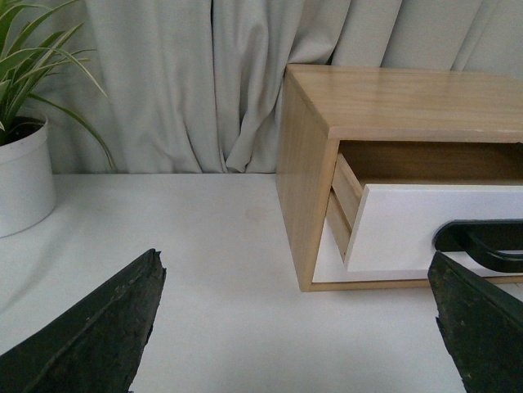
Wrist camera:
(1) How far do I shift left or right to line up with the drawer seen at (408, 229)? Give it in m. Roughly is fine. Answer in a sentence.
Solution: The arm's lateral step to align the jaws with the drawer seen at (408, 229) is 0.10 metres to the right.
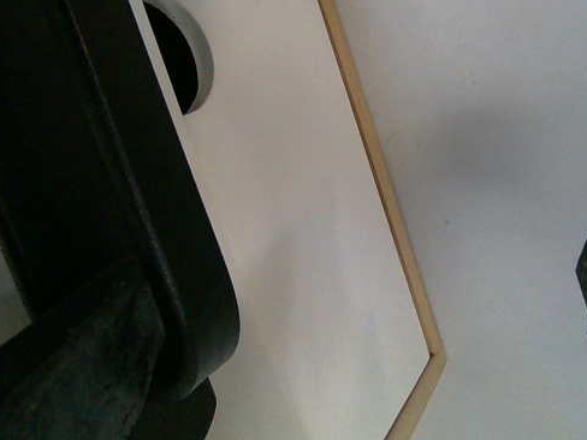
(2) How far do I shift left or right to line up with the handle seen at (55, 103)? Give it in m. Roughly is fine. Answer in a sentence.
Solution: The arm's lateral step to align the jaws with the handle seen at (55, 103) is 0.06 metres to the left.
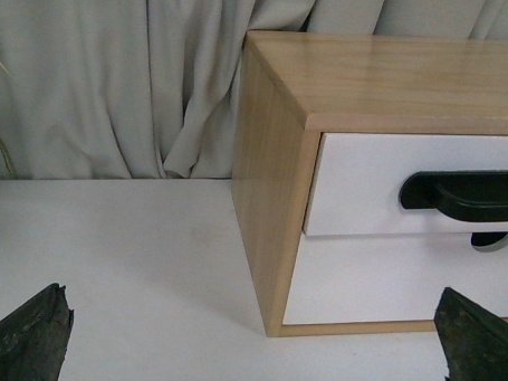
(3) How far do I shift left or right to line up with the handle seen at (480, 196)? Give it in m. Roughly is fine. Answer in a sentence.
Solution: The arm's lateral step to align the jaws with the handle seen at (480, 196) is 0.17 metres to the right.
